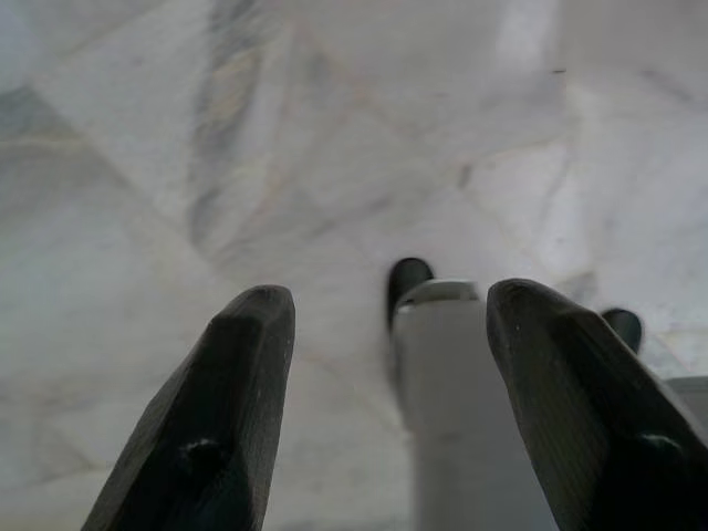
Operator: How much distance separates the camera from the surface at 166,274?
A. 114.0 cm
B. 67.3 cm
C. 23.4 cm
D. 39.7 cm
Robot: B
Operator: The surface at 117,157: how much farther than the surface at 197,358?
A. 59.9 cm
B. 34.7 cm
C. 178.2 cm
D. 103.3 cm
Robot: A
Operator: camera to the surface at 402,160 distance pls
A. 39.7 cm
B. 64.3 cm
Robot: B
Operator: What depth would a depth sensor at the camera report for the surface at 655,269?
A. 64.5 cm
B. 33.4 cm
Robot: A
